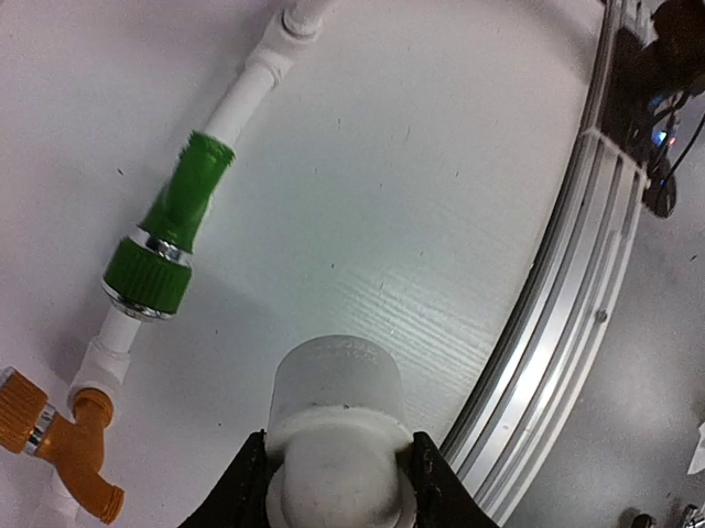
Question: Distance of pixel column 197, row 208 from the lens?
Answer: About 14.5 cm.

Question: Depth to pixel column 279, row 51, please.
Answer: The camera is 24.8 cm from pixel column 279, row 51.

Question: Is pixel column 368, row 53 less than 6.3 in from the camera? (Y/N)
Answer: N

